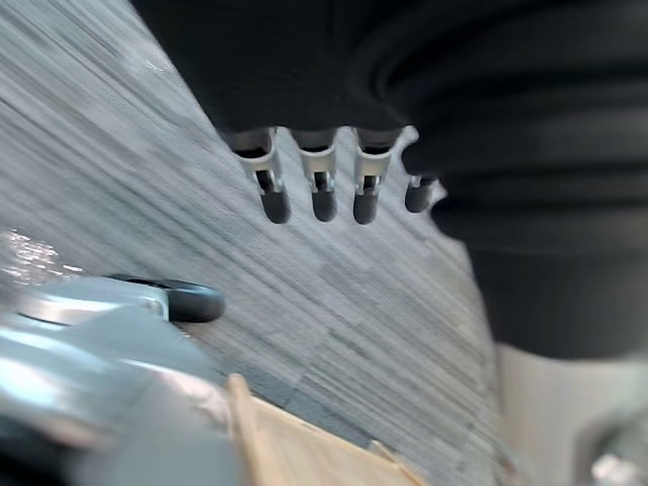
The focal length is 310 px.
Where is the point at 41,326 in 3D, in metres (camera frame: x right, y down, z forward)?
(-0.216, 0.055, 0.226)

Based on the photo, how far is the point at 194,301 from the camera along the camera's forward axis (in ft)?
1.729

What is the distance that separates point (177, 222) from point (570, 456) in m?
0.606

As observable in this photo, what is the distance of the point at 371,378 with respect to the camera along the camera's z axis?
67.3 cm

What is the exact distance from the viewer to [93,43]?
560mm

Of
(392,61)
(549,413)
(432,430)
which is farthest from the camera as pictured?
(432,430)

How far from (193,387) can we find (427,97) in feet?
0.751

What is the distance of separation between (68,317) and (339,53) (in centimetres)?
29.0

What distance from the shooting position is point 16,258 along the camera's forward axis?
0.473 meters

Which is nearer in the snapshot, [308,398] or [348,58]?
[348,58]

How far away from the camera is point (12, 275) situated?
467 millimetres

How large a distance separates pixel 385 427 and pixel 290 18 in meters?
0.753

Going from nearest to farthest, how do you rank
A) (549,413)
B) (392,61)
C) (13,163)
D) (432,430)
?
(392,61), (549,413), (13,163), (432,430)

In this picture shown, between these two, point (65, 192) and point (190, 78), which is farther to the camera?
point (65, 192)

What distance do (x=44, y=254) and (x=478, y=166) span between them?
2.133 ft

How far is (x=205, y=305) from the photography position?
53.8 centimetres

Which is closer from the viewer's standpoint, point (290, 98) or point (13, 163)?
point (290, 98)

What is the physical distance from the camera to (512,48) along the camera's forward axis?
4.9cm

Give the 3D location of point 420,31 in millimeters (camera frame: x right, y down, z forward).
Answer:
(16, -39, 55)

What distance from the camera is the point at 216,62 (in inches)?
2.82

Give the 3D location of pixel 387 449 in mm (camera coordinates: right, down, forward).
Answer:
(118, 423, 661)

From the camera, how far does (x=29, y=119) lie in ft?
1.664

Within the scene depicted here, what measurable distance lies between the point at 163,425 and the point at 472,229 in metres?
0.198
